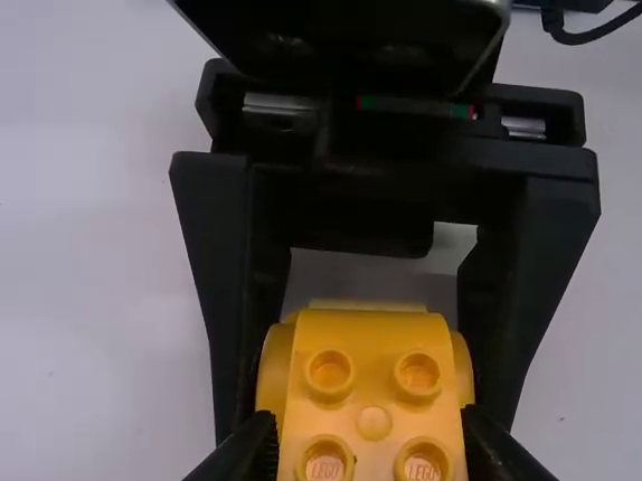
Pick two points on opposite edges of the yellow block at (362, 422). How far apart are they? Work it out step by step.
True span ≈ 3.4 cm
Edges: (279, 422), (460, 422)
Apparent span = 460 - 279 = 181 px
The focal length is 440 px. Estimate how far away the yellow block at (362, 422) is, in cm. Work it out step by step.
Depth = focal length * true span / apparent span = 440 * 3.4 / 181 = 8.3 cm
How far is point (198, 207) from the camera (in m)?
0.103
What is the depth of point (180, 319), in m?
0.154
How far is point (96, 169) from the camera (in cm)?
19.9
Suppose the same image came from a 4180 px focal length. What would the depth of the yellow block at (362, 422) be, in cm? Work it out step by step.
Depth = focal length * true span / apparent span = 4180 * 3.4 / 181 = 78.5 cm
